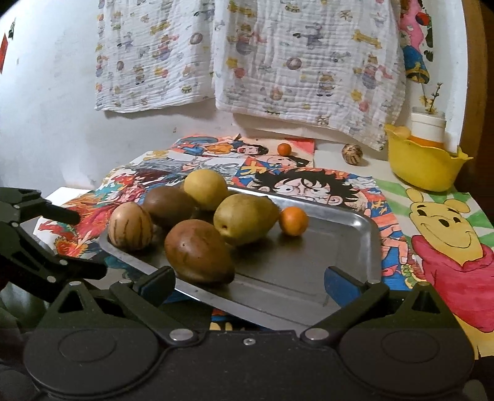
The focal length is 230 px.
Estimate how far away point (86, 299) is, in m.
0.061
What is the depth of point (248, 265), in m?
0.228
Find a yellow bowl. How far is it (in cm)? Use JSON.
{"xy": [428, 167], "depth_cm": 33.5}
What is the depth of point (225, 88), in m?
0.487
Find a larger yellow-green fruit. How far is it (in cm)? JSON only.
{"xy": [206, 187], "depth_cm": 28.7}
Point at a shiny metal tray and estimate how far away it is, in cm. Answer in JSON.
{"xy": [277, 290], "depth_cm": 19.9}
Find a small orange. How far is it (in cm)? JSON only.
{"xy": [294, 220], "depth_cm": 25.1}
